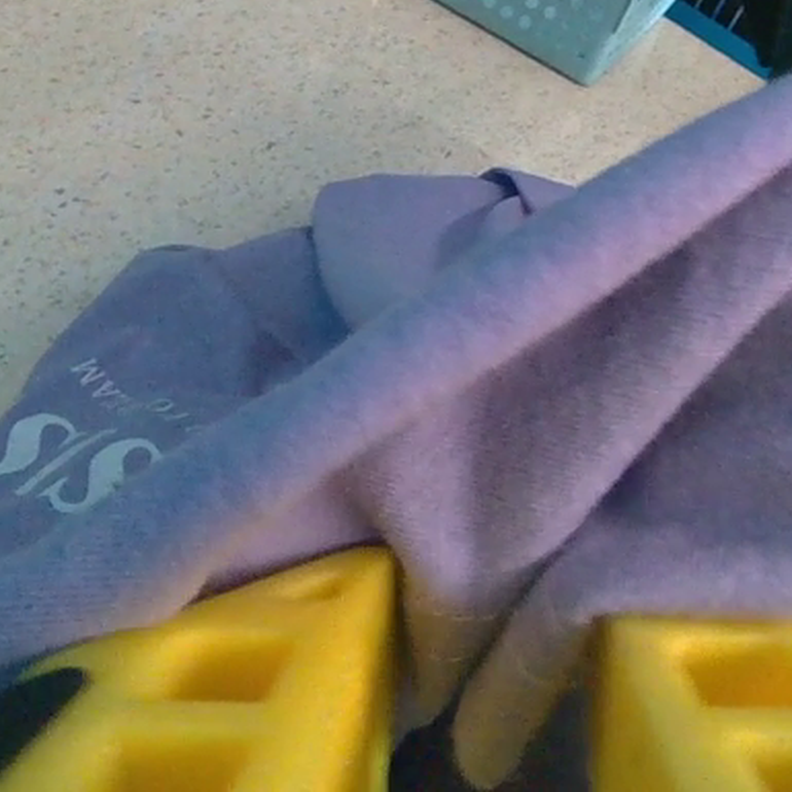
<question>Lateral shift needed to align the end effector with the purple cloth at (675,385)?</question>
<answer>Just about 0.017 metres to the right.</answer>
